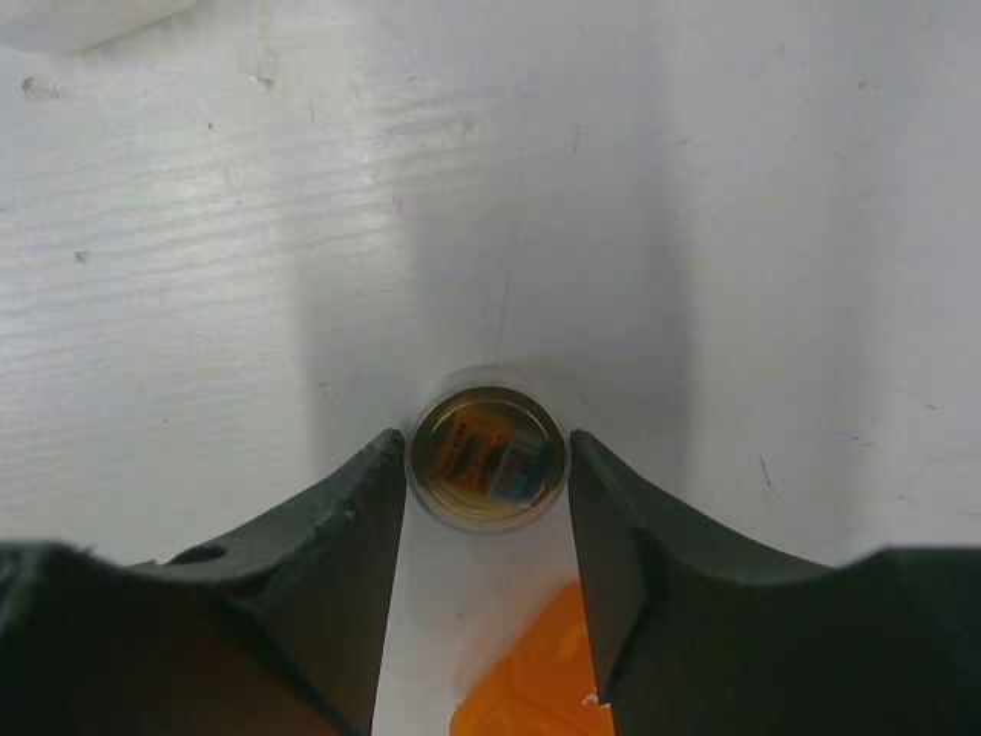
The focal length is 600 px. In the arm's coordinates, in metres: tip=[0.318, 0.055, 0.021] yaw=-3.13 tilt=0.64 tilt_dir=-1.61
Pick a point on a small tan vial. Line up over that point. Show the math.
Small tan vial: pixel (488, 448)
Spot straight below the gripper: (487, 442)
Error right in the picture ≈ 0.000 m
Error up in the picture ≈ 0.003 m
Picture right, in the arm's axes = (cos(yaw), sin(yaw)) = (cos(-3.13), sin(-3.13)) = (-1.000, -0.012)
Picture up, in the arm's axes = (-sin(yaw), cos(yaw)) = (0.012, -1.000)
Move = error right · picture right + error up · picture up = 0.000 · (-1.000, -0.012) + 0.003 · (0.012, -1.000) = (0.000, -0.003) m
New position = tip + move = (0.318, 0.055) + (0.000, -0.003) = (0.318, 0.052) m
Distance to move = √(0.000² + (-0.003)²) = 0.003 m
Already lined up (within 0.02 m)? 0.003 < 0.02, so yes
